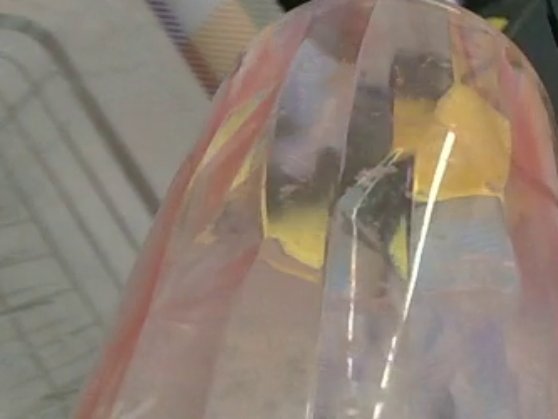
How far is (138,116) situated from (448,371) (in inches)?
25.80

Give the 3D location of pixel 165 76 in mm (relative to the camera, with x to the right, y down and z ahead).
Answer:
(-134, -158, 785)

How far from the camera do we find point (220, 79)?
0.913 meters

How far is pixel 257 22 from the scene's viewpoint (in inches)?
34.34

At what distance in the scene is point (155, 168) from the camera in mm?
667

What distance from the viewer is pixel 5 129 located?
55.1cm

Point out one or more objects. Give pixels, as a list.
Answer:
- cup [397,309]

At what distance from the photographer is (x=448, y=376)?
74 mm

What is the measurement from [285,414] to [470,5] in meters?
0.272

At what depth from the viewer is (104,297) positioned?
1.712 ft

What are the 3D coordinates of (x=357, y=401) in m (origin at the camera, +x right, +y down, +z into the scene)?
(0.009, 0.021, 0.071)

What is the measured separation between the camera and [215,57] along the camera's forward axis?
911mm

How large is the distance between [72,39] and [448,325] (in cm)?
69.1

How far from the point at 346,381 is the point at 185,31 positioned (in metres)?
0.907

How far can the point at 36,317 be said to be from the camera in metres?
0.468
